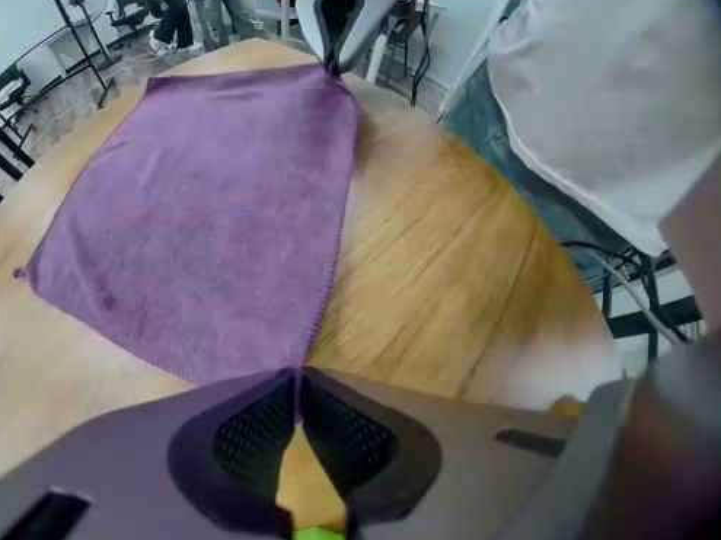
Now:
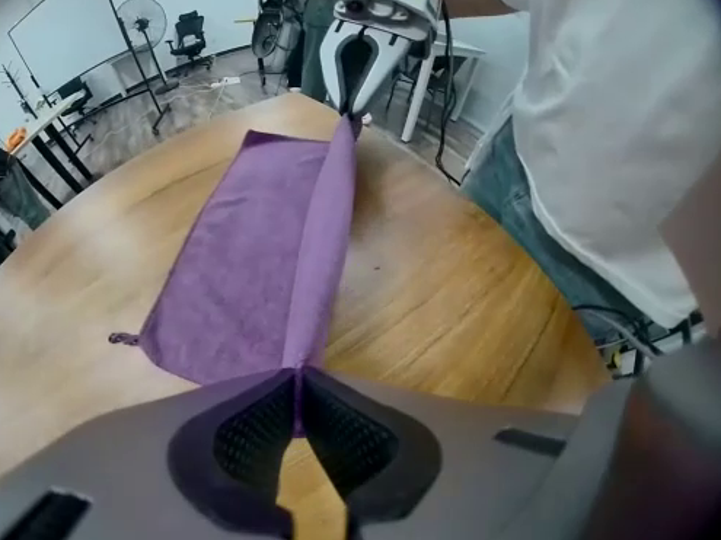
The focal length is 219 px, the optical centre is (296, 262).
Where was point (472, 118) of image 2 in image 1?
[433, 74]
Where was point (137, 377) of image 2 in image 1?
[120, 356]
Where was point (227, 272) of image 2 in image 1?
[207, 219]
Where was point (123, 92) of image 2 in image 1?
[62, 73]
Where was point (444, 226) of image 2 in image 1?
[428, 159]
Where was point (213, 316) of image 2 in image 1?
[197, 269]
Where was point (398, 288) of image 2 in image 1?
[393, 218]
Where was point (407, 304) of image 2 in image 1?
[404, 233]
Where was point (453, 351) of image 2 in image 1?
[455, 276]
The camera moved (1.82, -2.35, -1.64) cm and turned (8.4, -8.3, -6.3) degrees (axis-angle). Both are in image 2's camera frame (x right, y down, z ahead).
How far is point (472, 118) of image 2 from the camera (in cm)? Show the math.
Same point in image 1: (433, 74)
Lens distortion: too large to triangulate
Depth by eye ~ 159.6 cm
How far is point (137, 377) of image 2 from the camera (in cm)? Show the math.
Same point in image 1: (120, 356)
Lens distortion: too large to triangulate
Depth by eye ~ 14.4 cm
